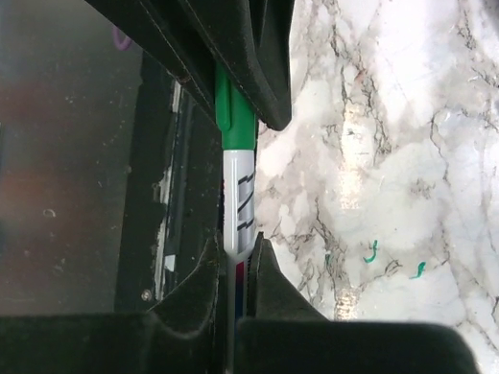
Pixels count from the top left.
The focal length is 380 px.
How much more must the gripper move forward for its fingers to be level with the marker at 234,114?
1.3 cm
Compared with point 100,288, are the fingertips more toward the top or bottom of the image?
top
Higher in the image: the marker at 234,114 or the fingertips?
the marker at 234,114
